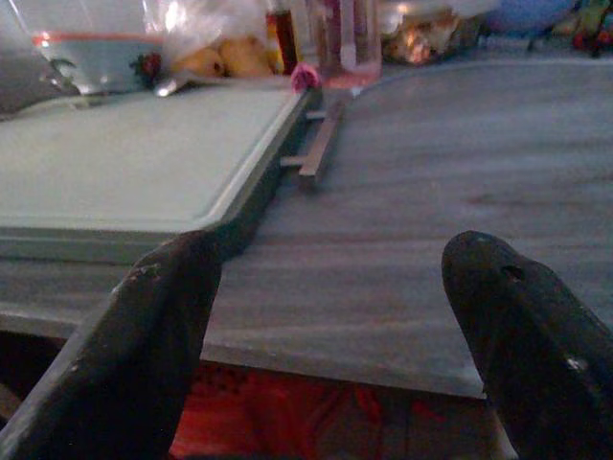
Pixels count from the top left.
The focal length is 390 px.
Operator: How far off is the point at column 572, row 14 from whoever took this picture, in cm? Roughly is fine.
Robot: Roughly 46 centimetres from the viewpoint.
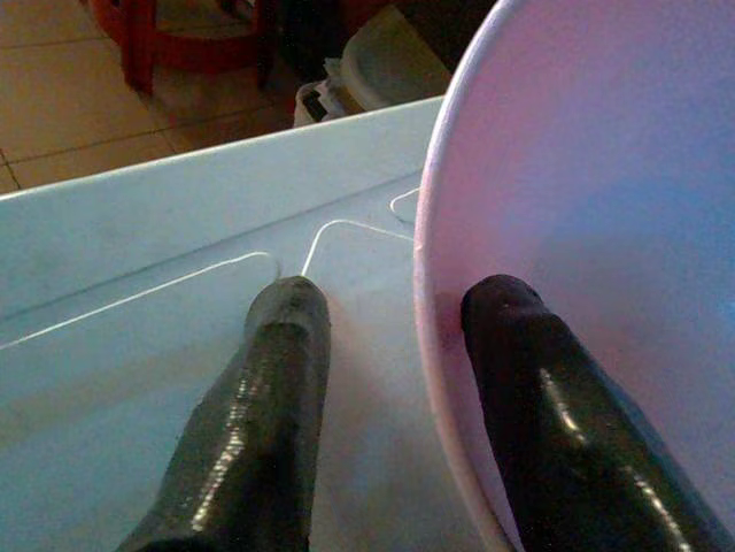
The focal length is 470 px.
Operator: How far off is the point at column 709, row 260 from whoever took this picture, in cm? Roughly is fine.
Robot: Roughly 12 centimetres from the viewpoint.
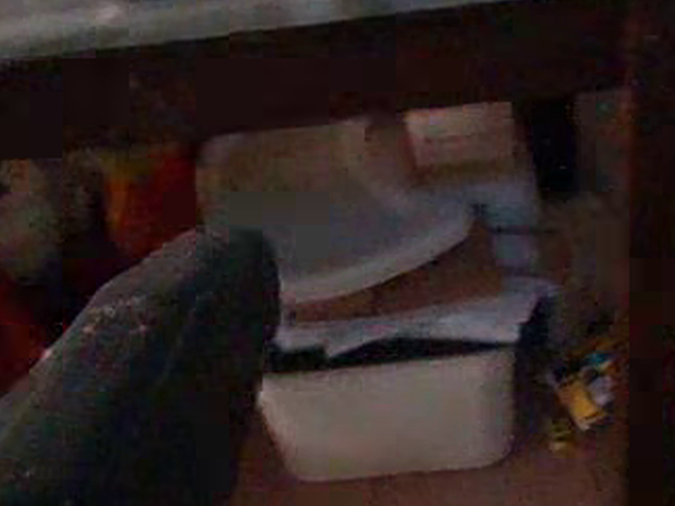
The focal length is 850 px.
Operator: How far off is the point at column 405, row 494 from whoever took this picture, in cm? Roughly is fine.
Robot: Roughly 105 centimetres from the viewpoint.
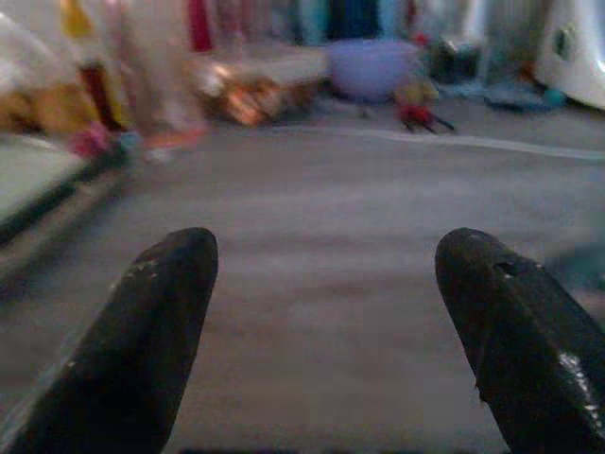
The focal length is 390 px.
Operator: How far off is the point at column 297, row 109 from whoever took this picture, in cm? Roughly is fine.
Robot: Roughly 44 centimetres from the viewpoint.
